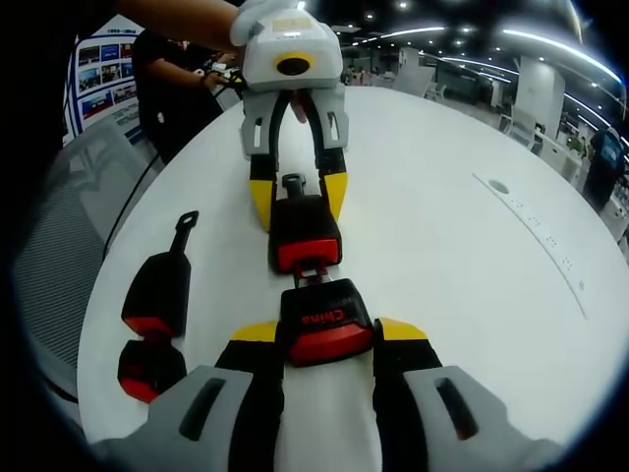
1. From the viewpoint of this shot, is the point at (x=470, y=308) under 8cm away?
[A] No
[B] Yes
A
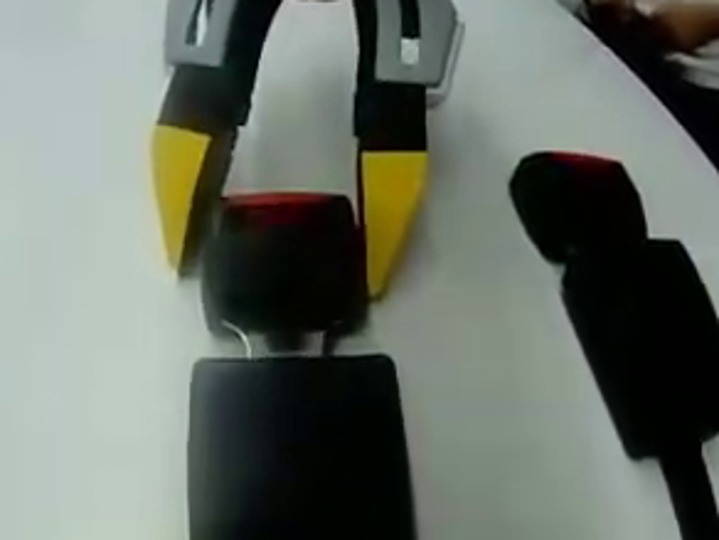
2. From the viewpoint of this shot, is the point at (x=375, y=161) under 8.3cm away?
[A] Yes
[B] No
B
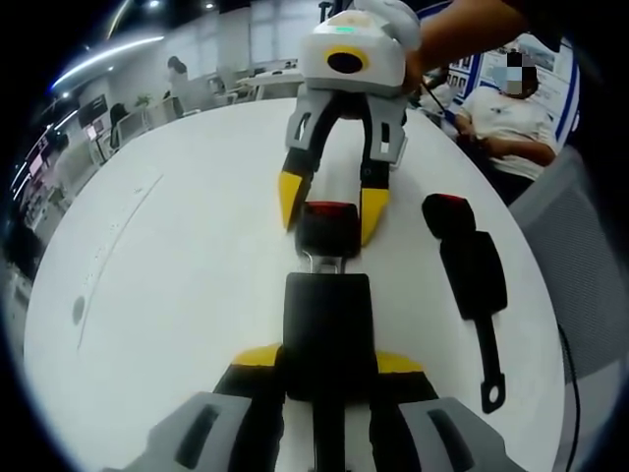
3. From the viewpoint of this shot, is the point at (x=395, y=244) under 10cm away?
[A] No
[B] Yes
A
